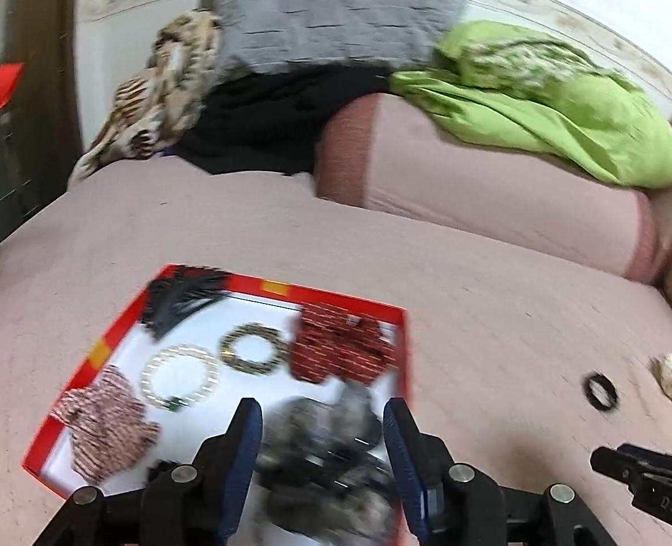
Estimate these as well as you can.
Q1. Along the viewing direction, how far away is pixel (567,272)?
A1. Estimated at 54.3 centimeters.

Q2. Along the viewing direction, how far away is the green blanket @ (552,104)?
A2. Estimated at 53.8 centimeters.

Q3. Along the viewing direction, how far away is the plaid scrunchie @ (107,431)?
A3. Estimated at 18.3 centimeters.

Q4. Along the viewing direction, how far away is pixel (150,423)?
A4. Estimated at 21.2 centimeters.

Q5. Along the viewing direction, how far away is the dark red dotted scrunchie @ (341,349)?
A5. Estimated at 27.9 centimeters.

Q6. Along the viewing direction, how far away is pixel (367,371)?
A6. Estimated at 27.4 centimeters.

